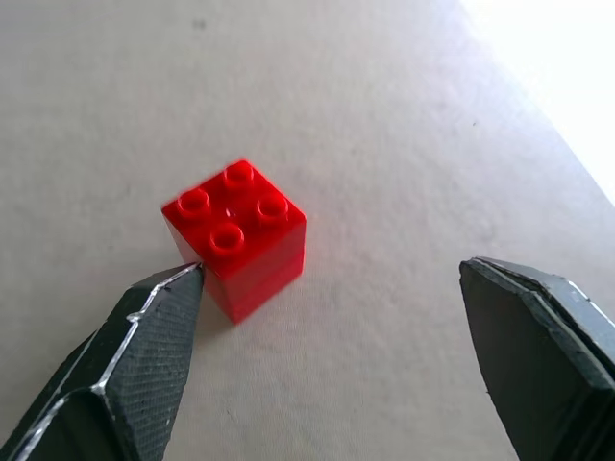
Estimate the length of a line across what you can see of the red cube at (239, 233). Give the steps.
Actual span ≈ 2.9 cm
Endpoints: (203, 262), (286, 197)
Span in the image = √((286 − 203)² + (262 − 197)²) = 105 px
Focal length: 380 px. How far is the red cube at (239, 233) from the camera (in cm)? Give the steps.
Depth = focal length × actual span ÷ span in the image = 380 × 2.9 ÷ 105 = 10.5 cm
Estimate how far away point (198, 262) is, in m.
0.108
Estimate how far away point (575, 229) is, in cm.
16.0
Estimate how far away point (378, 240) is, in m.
0.153
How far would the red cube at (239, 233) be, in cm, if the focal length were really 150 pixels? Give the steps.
Depth = focal length × actual span ÷ span in the image = 150 × 2.9 ÷ 105 = 4.1 cm
